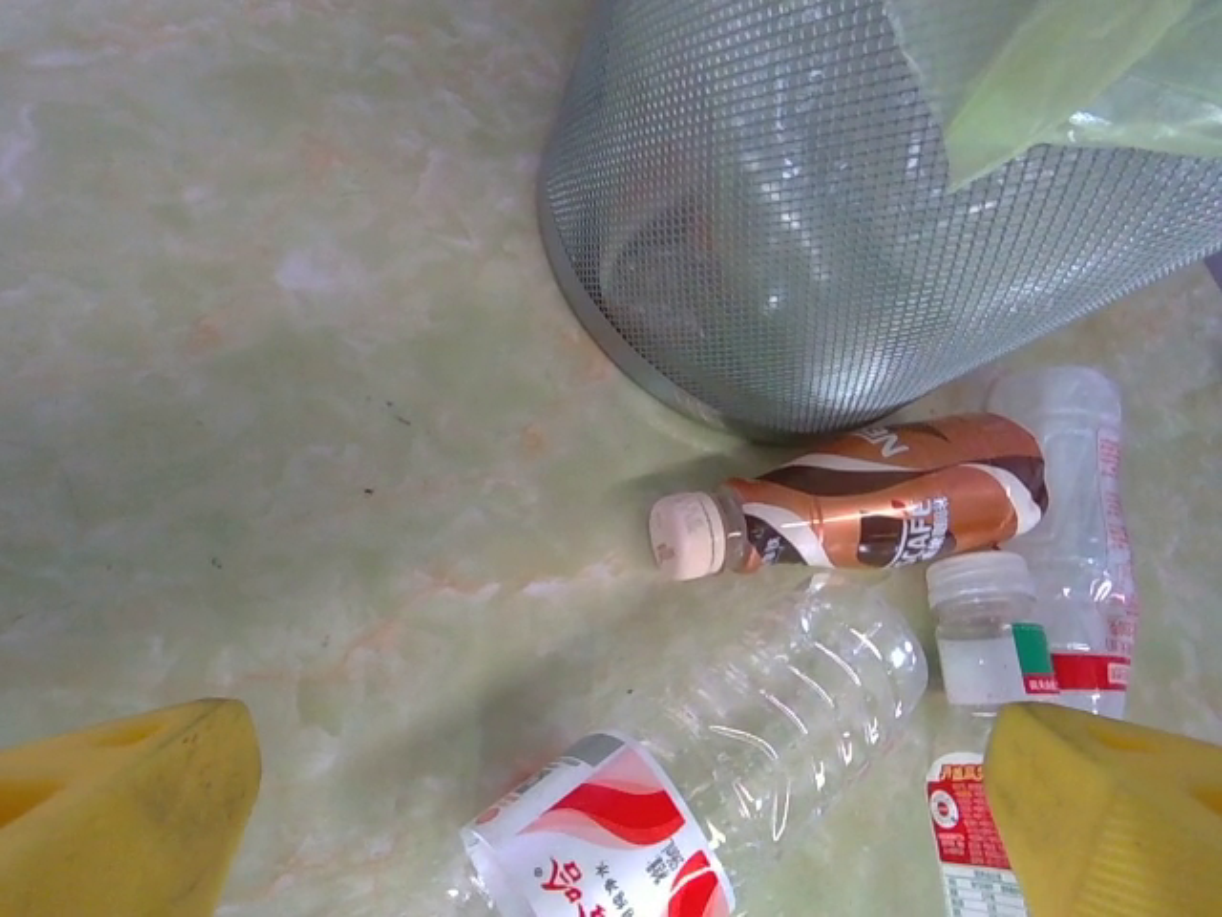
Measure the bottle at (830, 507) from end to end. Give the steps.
Real size ≈ 16.4 cm
Edge pixels: (654, 543), (1041, 465)
Apparent size = √((1041 − 654)² + (543 − 465)²) = 395 px
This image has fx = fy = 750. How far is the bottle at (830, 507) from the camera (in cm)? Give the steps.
Distance from the camera = focal length × real size ÷ apparent size = 750 × 16.4 ÷ 395 = 31.1 cm
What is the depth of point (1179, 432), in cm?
46.5
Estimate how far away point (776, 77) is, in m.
0.192
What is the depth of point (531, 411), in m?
0.299
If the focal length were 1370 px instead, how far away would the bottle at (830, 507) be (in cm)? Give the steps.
Distance from the camera = focal length × real size ÷ apparent size = 1370 × 16.4 ÷ 395 = 56.9 cm
